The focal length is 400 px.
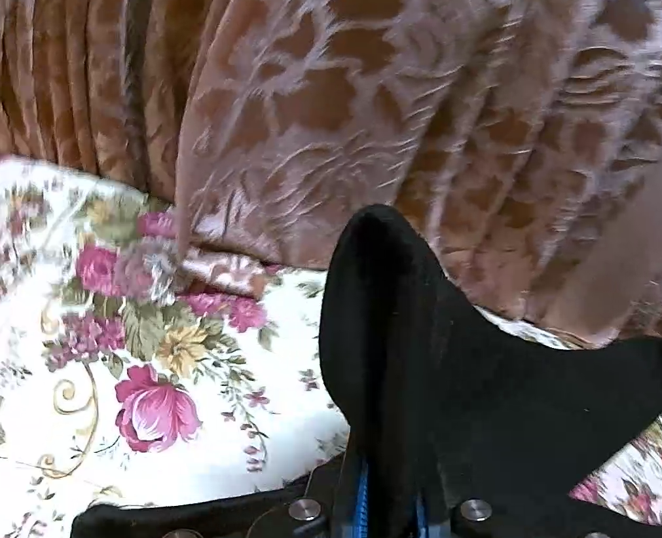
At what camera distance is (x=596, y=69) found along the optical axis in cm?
29.7

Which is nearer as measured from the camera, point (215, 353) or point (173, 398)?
point (173, 398)

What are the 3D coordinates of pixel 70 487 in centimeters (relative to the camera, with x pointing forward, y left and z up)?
(16.4, 15.0, -11.1)

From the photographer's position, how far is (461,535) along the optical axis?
6.3cm

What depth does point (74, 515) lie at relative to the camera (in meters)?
0.151

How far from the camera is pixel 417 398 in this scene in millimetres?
93

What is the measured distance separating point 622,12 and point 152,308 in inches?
19.45

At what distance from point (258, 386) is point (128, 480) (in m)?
0.113

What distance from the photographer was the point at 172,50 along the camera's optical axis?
0.300 meters

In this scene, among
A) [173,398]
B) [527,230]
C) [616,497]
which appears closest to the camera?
[173,398]

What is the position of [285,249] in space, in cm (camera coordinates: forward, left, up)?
(38.4, 4.4, 1.9)

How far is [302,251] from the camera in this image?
0.394m

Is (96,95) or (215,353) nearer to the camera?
(215,353)

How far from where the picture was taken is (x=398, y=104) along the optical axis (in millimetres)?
316

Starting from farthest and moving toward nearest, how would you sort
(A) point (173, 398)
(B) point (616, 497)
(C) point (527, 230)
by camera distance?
(C) point (527, 230)
(B) point (616, 497)
(A) point (173, 398)

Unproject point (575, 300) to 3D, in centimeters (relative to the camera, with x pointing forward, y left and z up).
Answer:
(46.2, -32.1, -3.5)

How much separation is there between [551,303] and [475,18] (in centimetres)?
38.0

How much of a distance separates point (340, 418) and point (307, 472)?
52 millimetres

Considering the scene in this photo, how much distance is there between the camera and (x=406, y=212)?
41.1 cm

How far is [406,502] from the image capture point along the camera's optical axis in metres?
0.080

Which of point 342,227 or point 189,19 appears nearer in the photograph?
point 189,19

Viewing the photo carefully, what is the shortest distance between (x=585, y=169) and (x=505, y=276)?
16.6cm

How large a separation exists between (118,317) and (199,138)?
14.0 cm
